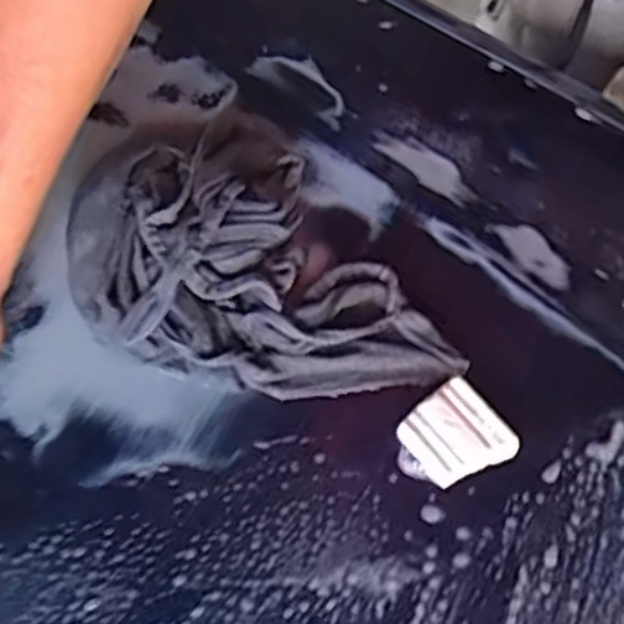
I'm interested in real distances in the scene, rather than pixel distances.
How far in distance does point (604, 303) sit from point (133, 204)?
0.994 feet

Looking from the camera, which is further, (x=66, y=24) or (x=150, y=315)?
(x=150, y=315)

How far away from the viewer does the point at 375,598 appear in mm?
420

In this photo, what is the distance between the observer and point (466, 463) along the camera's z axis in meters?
0.449

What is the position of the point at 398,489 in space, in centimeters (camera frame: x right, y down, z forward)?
(4.7, 9.7, 44.5)

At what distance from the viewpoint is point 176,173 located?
18.24 inches

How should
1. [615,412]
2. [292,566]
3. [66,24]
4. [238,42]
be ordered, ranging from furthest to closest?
[238,42] → [615,412] → [292,566] → [66,24]

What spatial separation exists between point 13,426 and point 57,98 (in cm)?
17.0

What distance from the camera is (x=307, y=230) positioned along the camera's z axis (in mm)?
497

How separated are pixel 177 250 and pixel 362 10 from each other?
27.0 cm

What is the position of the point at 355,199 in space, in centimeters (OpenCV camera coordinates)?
(2.7, -7.0, 51.5)

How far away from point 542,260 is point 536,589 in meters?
0.207

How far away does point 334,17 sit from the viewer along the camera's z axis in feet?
1.924

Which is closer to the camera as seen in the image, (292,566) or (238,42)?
(292,566)

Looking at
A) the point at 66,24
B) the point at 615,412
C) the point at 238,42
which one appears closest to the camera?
the point at 66,24

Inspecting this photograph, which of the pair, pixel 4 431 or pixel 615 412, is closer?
pixel 4 431

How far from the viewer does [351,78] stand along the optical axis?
565 mm

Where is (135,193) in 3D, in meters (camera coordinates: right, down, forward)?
(-0.096, -0.064, 0.448)

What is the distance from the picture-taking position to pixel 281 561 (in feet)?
1.376

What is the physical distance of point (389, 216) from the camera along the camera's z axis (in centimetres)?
51.5

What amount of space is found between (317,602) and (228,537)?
56 millimetres

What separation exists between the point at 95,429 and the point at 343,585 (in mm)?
153

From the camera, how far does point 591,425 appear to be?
483mm
